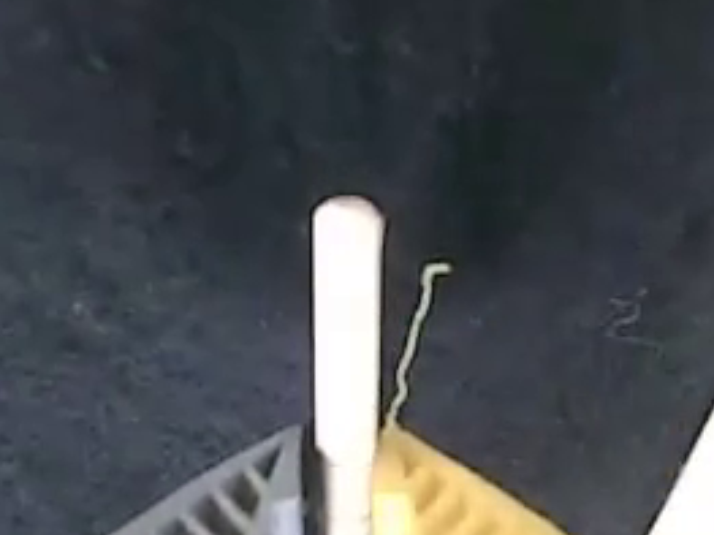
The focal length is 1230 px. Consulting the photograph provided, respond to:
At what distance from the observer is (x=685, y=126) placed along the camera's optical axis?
127 mm

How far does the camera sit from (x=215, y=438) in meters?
0.144

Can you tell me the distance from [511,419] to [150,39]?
0.060 meters

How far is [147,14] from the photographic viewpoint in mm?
118

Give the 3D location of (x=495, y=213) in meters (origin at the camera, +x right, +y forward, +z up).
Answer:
(0.015, 0.130, 0.006)

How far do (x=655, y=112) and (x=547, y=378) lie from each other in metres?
0.034

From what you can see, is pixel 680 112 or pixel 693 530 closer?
pixel 680 112

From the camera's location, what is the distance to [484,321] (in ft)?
0.450

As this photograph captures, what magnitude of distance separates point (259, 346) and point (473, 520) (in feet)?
0.115

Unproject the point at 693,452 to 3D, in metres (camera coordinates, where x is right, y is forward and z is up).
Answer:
(0.041, 0.148, -0.022)

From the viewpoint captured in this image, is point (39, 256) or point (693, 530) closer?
point (39, 256)

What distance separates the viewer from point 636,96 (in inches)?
4.91

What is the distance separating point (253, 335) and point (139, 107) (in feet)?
0.095

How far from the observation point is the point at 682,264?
0.442 feet

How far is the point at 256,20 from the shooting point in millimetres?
119

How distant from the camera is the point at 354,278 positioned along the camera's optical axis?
0.388 feet

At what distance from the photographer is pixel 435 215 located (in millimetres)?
130

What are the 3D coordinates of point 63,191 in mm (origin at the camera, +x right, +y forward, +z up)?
(-30, 127, 8)

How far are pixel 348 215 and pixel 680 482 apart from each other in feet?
0.198
